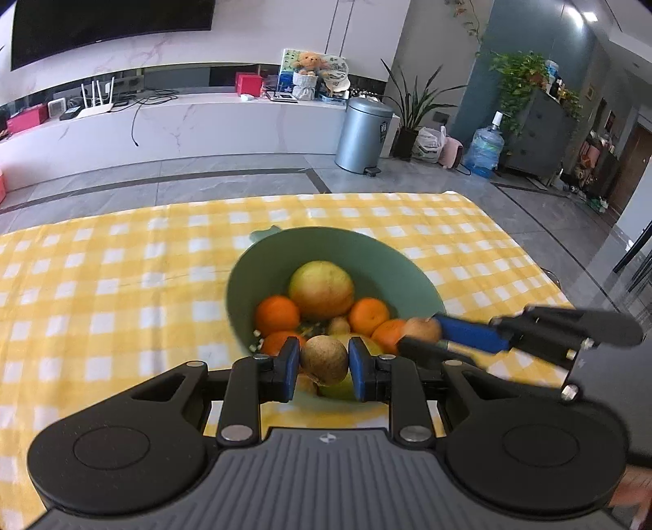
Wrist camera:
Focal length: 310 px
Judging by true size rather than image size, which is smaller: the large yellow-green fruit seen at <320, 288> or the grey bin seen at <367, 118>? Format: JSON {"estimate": "large yellow-green fruit"}
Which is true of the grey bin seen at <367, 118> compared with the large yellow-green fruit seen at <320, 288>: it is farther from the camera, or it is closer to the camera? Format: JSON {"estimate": "farther"}
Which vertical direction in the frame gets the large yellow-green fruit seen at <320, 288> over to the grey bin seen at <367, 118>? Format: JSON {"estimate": "up"}
